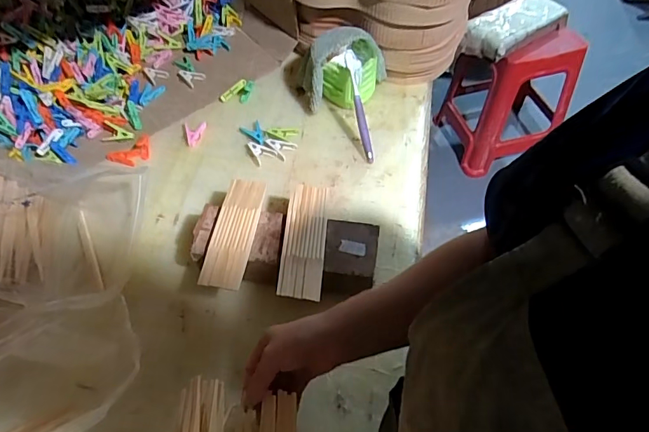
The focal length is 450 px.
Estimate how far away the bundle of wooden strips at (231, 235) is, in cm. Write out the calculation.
Endpoints: (248, 180), (217, 288)
Physical span ≈ 15.0 cm
Span in pixels = √((248 − 217)² + (288 − 180)²) = 112 px
Distance = focal length × physical span ÷ span in pixels = 450 × 15.0 ÷ 112 = 60.3 cm
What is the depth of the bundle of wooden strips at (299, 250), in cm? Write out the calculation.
Endpoints: (313, 186), (298, 299)
Physical span ≈ 14.9 cm
Span in pixels = √((313 − 298)² + (299 − 186)²) = 114 px
Distance = focal length × physical span ÷ span in pixels = 450 × 14.9 ÷ 114 = 58.8 cm
